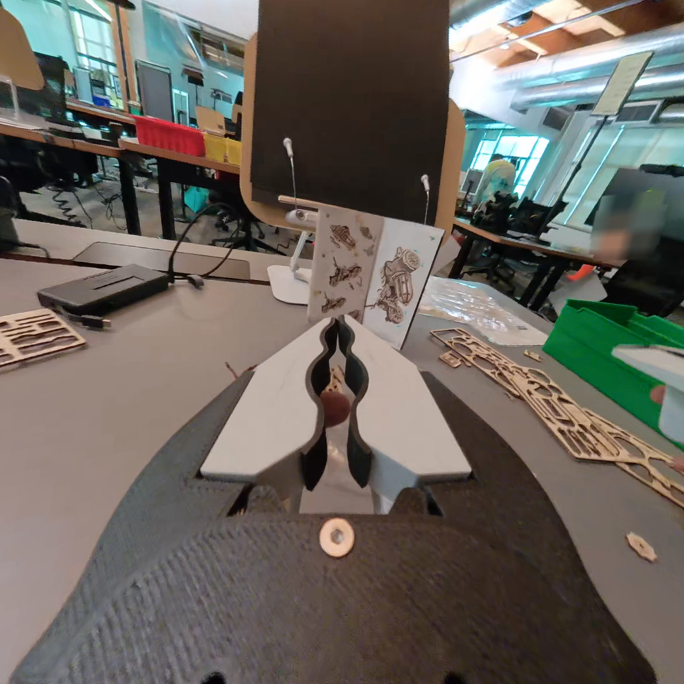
the green bin seen at (599,355) depth: 45.5 centimetres
sensor-to-propped-up booklet seen at (373,285) distance: 41.9 centimetres
the spot at pixel (141,143) distance from viewpoint: 133.2 centimetres
closer to viewer the spot at pixel (23,14) vs the spot at pixel (653,42): the spot at pixel (653,42)
farther item, the spot at pixel (358,207) vs the spot at pixel (78,17): the spot at pixel (78,17)
distance from camera to the spot at pixel (361,63): 39.5 centimetres
depth to the spot at pixel (114,328): 32.2 centimetres
